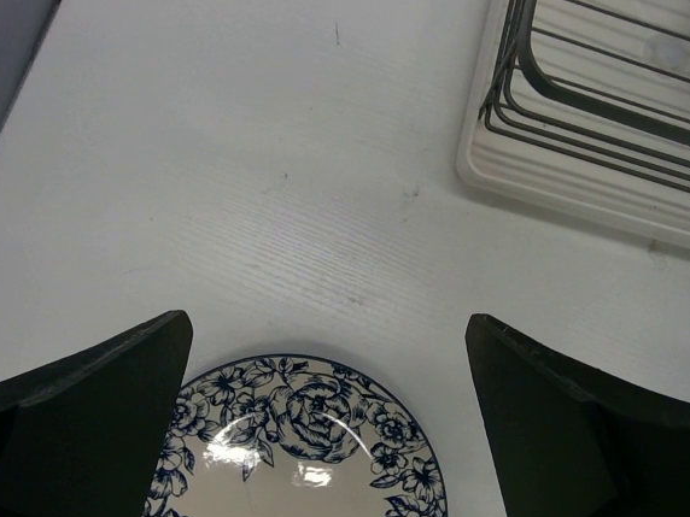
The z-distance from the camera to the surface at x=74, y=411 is 8 centimeters.
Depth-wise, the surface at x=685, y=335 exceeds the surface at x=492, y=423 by 22 centimeters.
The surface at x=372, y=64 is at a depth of 35 centimeters.
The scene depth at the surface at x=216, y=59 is 34 centimeters.
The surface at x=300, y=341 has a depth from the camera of 32 centimeters.
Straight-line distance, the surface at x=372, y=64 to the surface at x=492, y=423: 29 centimeters.
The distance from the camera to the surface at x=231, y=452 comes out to 31 centimeters.
